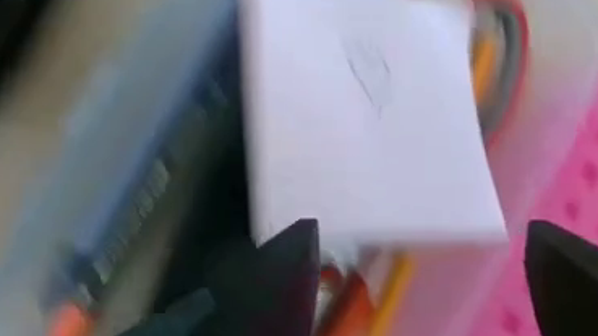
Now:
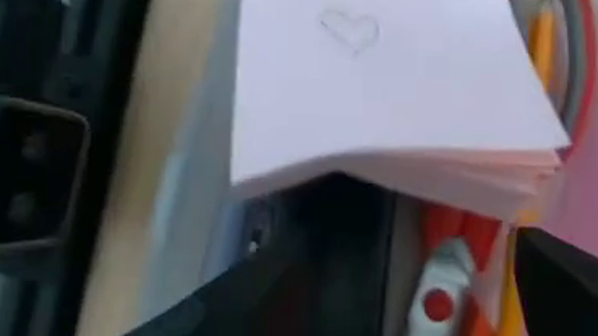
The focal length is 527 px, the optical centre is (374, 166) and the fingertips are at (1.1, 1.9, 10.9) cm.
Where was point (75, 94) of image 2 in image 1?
out of view
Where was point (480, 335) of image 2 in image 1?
[360, 307]
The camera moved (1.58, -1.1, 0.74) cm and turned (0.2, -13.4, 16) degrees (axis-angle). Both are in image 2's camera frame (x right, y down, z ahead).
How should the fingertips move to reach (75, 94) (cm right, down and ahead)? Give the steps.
Match in image 1: out of view, so can't triangulate
Depth by eye ≈ 18.1 cm
Right of the camera = (x − centre x) × depth ÷ focal length = (75 − 374) × 18.1 ÷ 527 = -10.3 cm
Down from the camera = (y − centre y) × depth ÷ focal length = (94 − 166) × 18.1 ÷ 527 = -2.5 cm
From the fingertips = (right, down, depth) − fingertips = (-10.3, -2.5, 18.1) − (1.1, 1.9, 10.9) = (-11.4, -4.4, 7.2) cm
Between the fingers? no
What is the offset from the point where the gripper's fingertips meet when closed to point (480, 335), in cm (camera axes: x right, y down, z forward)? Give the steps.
Match in image 1: (360, 307)
Lens distortion: small
With the camera's turn undone = (360, 307) rotated by (-0.2, 13.4, -16) degrees = (525, 294)
Disparity in x = 525 − 480 = 45 px
Pixels from centre = 525 − 374 = 151 px
Depth = (focal length × move right − pixels from centre × move ahead) ÷ disparity = (527 × 1.58 − 151 × 0.74) ÷ 45 = (832.66 − 111.74) ÷ 45 = 720.92 ÷ 45 = 16.0 cm
Right of the camera = (x − centre x) × depth ÷ focal length = (480 − 374) × 16.0 ÷ 527 = 3.2 cm
Down from the camera = (y − centre y) × depth ÷ focal length = (335 − 166) × 16.0 ÷ 527 = 5.1 cm
From the fingertips = (right, down, depth) − fingertips = (3.2, 5.1, 16.0) − (1.1, 1.9, 10.9) = (2.1, 3.2, 5.1) cm
Between the fingers? no
